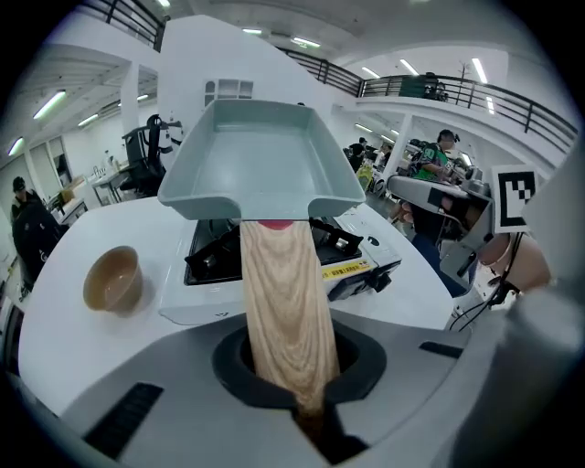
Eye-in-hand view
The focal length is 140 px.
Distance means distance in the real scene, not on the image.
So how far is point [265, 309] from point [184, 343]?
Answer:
The distance is about 10.0 cm.
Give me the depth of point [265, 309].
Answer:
About 6.5 cm.
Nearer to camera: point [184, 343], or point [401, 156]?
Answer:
Pretty sure it's point [184, 343].
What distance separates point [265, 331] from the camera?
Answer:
6.1 cm, roughly.
